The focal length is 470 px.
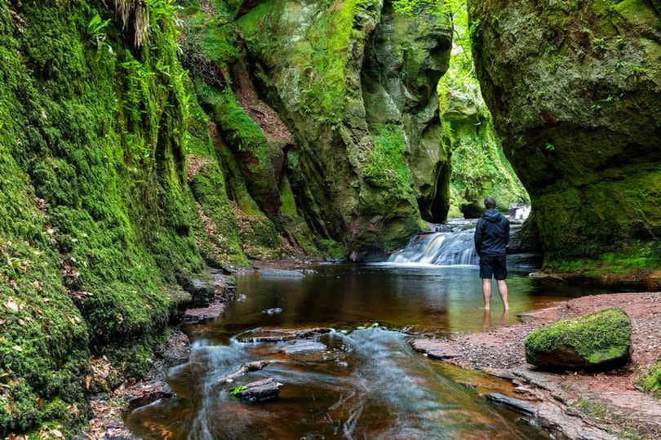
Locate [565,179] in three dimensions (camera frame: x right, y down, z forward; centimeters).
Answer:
(703, -122, 1405)

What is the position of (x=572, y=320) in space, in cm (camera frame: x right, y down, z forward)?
(265, 110, 514)

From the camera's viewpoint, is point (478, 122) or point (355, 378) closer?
point (355, 378)

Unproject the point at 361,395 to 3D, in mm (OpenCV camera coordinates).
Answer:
(311, 1786, 4773)

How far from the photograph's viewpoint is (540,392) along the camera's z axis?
4598 millimetres

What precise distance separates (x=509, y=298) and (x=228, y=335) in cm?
634

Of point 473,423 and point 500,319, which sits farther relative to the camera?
point 500,319

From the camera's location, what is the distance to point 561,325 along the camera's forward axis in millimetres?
5090

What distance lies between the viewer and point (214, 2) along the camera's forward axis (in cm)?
2286

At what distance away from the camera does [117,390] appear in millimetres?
4254

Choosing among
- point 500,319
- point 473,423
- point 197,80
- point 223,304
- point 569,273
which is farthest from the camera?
point 197,80

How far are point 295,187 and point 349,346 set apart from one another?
14.3 metres

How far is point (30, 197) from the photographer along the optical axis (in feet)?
13.4

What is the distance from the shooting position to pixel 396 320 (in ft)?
26.9

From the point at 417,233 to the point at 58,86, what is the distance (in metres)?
17.3

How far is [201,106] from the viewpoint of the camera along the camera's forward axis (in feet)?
63.4

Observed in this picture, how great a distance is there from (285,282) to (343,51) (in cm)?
1113

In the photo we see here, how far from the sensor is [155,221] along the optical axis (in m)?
7.51

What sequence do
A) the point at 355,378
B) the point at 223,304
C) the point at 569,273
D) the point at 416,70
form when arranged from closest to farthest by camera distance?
the point at 355,378, the point at 223,304, the point at 569,273, the point at 416,70

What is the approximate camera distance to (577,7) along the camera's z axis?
12016 mm

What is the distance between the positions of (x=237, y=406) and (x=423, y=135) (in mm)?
23059

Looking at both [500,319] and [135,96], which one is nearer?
[135,96]

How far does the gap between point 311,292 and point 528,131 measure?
8.32m
